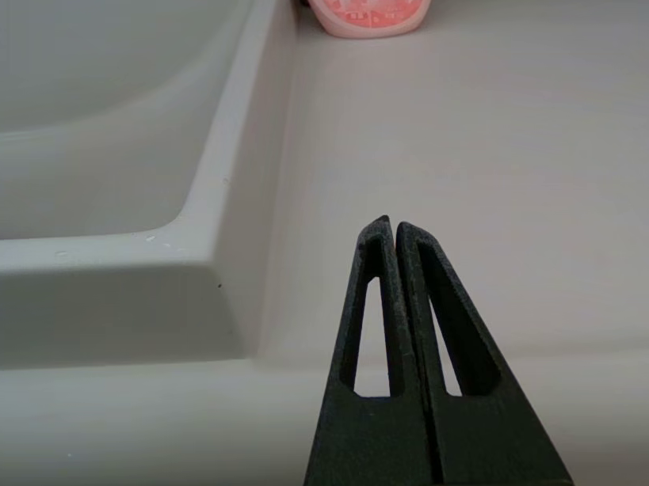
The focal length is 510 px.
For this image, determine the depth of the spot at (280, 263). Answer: 0.246 m
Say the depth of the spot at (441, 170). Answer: 0.286 m
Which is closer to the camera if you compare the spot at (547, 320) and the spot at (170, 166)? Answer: the spot at (547, 320)
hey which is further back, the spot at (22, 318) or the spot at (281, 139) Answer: the spot at (281, 139)
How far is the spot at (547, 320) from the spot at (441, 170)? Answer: 0.110 m
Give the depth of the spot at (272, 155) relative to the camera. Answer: 0.285 m
